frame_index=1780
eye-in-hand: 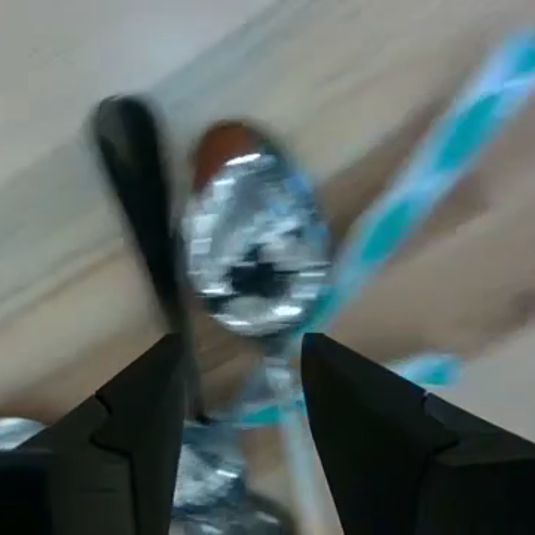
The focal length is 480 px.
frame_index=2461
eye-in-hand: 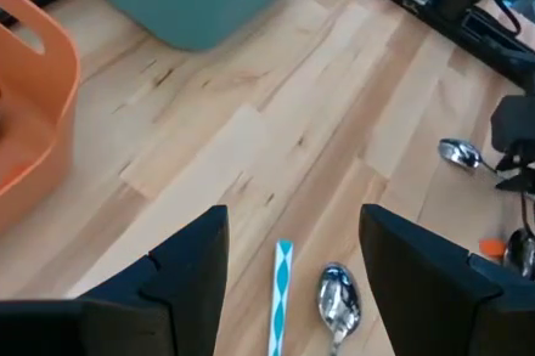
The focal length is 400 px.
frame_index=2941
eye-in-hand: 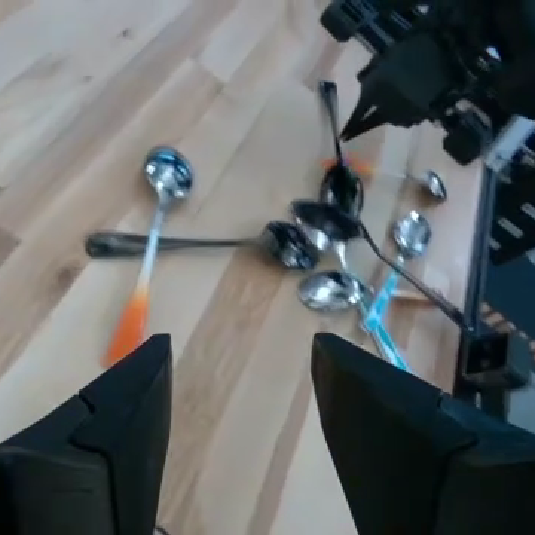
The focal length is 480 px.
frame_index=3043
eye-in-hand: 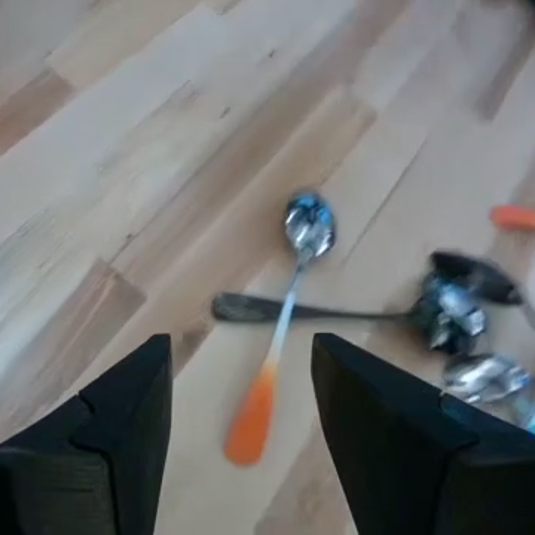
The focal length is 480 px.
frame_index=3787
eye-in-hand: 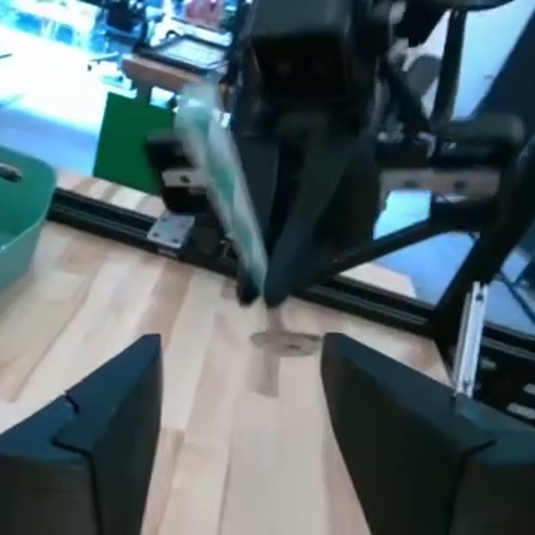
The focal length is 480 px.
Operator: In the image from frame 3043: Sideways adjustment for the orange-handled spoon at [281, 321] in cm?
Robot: Right 4.2 cm.
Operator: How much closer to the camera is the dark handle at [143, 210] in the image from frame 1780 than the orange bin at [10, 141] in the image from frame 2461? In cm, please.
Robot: 18.5 cm.
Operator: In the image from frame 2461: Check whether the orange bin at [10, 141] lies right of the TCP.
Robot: No.
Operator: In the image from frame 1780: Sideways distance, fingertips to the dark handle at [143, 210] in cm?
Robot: Left 2.7 cm.
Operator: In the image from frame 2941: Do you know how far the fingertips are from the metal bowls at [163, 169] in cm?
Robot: 29.8 cm.
